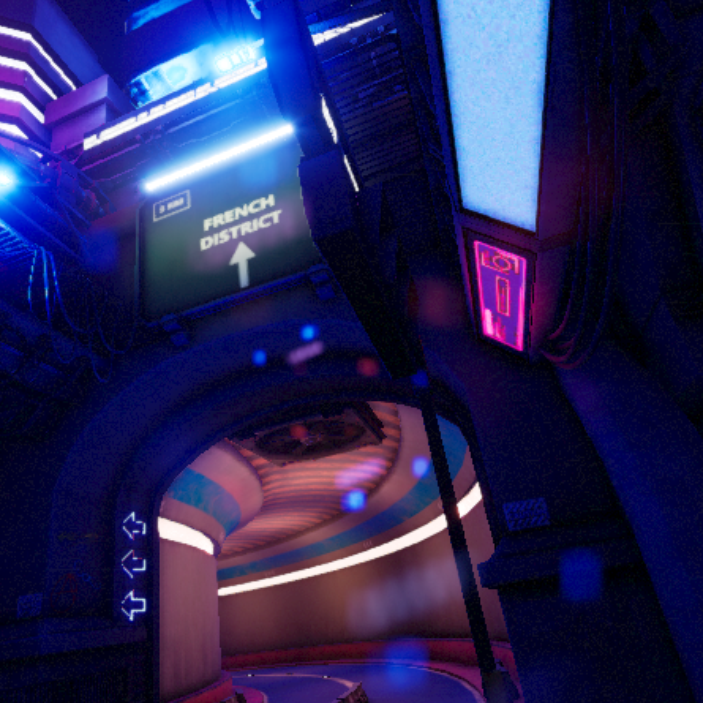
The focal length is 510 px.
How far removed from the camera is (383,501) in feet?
116

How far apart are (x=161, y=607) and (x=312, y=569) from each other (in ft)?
105

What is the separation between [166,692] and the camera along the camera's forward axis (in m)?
18.3

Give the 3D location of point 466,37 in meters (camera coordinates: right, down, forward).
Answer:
(1.30, -3.55, 6.29)

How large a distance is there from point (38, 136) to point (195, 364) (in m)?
19.5

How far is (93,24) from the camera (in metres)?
46.7

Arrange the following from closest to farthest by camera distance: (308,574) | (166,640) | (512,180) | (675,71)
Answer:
(512,180), (675,71), (166,640), (308,574)

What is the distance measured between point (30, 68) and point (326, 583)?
147ft

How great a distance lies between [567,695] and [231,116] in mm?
24346

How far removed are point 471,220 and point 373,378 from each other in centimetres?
852

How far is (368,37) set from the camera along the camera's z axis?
21557 millimetres

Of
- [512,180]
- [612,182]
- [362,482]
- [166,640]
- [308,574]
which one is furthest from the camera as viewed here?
[308,574]

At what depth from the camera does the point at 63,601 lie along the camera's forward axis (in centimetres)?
1445

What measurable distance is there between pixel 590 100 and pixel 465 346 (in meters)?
8.54

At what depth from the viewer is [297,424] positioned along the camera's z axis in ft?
70.0

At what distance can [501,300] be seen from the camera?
36.1 feet

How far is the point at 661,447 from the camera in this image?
8970 millimetres

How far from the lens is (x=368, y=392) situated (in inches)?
747

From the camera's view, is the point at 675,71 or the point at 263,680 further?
the point at 263,680

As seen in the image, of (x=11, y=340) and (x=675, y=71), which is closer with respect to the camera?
(x=675, y=71)

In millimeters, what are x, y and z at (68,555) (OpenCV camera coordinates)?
(-9067, 6559, 15168)

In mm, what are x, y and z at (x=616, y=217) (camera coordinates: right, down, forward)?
(2846, -1402, 5781)
